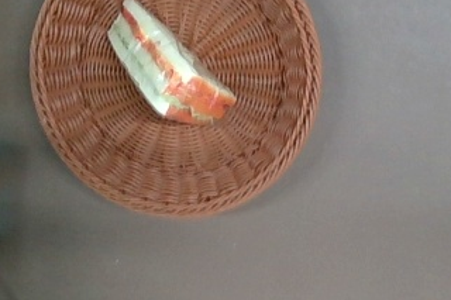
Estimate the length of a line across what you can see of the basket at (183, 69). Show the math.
Actual size ≈ 28.8 cm
Edges: (31, 69), (320, 69)
Size in pixels = 320 − 31 = 289 px
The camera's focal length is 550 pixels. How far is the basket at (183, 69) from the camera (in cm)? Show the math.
Depth = focal length × actual size ÷ size in pixels = 550 × 28.8 ÷ 289 = 54.8 cm
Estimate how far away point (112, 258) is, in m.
0.644
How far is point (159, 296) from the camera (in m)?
0.653
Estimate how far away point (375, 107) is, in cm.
60.3
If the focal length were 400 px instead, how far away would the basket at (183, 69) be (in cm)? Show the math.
Depth = focal length × actual size ÷ size in pixels = 400 × 28.8 ÷ 289 = 39.9 cm
